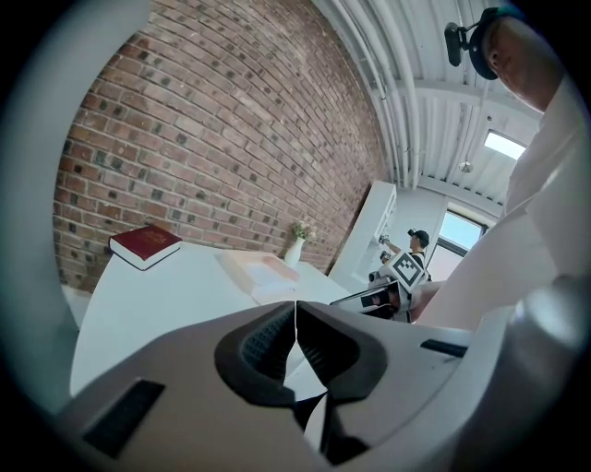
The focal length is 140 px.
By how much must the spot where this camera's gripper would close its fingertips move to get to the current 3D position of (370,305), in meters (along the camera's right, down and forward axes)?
(0.130, 0.080, 0.120)

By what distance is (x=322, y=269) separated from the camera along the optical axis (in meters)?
1.770

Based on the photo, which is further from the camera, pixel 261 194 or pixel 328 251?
pixel 328 251

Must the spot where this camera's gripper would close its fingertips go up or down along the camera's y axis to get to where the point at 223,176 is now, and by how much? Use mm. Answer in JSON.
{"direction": "up", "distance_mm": 340}

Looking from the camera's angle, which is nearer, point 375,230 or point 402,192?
point 375,230

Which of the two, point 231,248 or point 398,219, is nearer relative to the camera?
point 231,248

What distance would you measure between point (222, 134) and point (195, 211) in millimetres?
386

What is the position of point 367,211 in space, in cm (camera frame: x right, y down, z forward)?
(89.1, -30.4, 167.4)

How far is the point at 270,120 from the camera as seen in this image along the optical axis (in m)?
0.624

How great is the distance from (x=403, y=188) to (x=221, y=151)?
11.159 feet

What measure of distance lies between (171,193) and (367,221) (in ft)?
6.078

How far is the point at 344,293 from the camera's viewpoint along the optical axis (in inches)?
39.67

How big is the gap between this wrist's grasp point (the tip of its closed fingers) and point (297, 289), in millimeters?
669

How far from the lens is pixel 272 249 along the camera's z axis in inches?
40.34

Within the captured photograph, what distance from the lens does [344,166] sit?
4.055 feet

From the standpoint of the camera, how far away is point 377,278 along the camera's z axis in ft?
0.922

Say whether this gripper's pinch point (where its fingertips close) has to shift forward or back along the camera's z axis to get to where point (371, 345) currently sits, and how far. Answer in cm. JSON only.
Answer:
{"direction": "back", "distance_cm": 6.1}

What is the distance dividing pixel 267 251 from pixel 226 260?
414 millimetres

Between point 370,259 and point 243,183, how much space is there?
236.7cm

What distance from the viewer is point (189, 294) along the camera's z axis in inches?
13.30

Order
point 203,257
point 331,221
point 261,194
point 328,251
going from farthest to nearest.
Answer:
1. point 328,251
2. point 331,221
3. point 261,194
4. point 203,257

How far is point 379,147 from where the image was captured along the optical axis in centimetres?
164.6

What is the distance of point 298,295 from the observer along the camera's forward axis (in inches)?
26.49

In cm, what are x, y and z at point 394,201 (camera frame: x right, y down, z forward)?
(144.1, -50.3, 180.3)

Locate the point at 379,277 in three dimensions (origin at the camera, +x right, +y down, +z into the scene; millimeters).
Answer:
(181, 96, 278)

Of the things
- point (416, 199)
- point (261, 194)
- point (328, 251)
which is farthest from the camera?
point (416, 199)

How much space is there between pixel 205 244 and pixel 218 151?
476 millimetres
